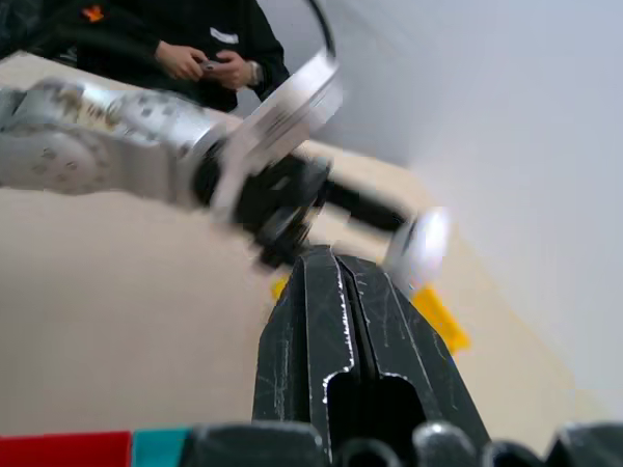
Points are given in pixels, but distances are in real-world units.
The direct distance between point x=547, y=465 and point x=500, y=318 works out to 62 cm.
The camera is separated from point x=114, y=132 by 24 cm.
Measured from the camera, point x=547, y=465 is 5 cm away.
